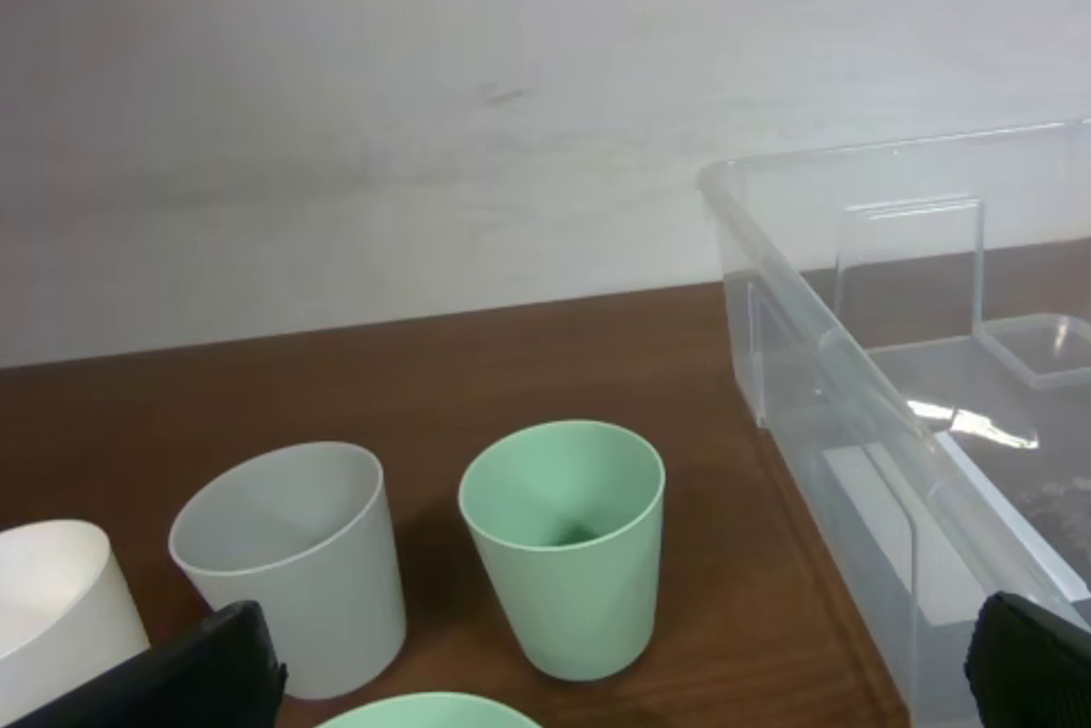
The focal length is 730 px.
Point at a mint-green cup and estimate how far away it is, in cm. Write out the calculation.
Position in the image: (563, 487)
Edge pixels: (562, 422), (562, 677)
Size in pixels = 677 − 422 = 255 px
Physical size ≈ 10.1 cm
Distance = focal length × physical size ÷ size in pixels = 730 × 10.1 ÷ 255 = 28.9 cm
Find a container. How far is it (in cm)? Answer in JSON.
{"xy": [1036, 299], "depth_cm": 45.8}
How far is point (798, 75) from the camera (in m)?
0.564
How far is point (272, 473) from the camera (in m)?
0.304
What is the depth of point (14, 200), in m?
0.555
